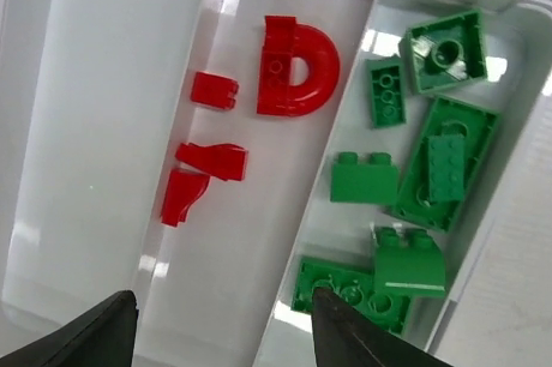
**Which side of the photo, top or bottom, should a crop start from so that the green lego located at (444, 50) disappears before the small green square brick located at (359, 182)?**
top

**Name the side of the green lego located at (444, 50) where the small green square brick located at (359, 182) is, left or right.**
left

**If a gradient fades the image to black at its bottom edge, which of the green lego located at (444, 50) or the small green square brick located at (359, 182) would be dimmed more?**
the small green square brick

**The gripper is over the small green square brick located at (359, 182) and must go to the green lego located at (444, 50). Which way across the image should it move, right or left?**
right

